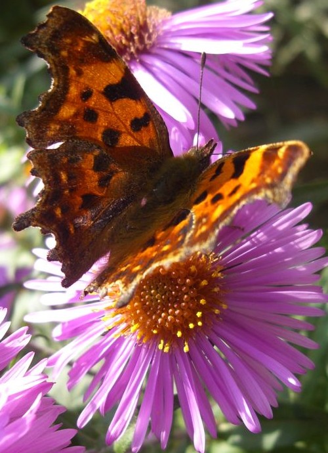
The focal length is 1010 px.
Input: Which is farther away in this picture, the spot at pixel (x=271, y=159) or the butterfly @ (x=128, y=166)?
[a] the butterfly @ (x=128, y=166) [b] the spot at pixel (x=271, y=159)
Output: [a] the butterfly @ (x=128, y=166)
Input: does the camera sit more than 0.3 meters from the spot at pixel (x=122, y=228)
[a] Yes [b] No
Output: [b] No
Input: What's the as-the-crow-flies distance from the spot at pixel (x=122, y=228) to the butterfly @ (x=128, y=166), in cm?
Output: 1.0 centimeters
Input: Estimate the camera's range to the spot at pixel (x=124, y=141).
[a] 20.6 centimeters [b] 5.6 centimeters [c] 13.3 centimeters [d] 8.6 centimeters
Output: [c] 13.3 centimeters
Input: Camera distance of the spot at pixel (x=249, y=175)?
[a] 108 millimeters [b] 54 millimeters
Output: [a] 108 millimeters
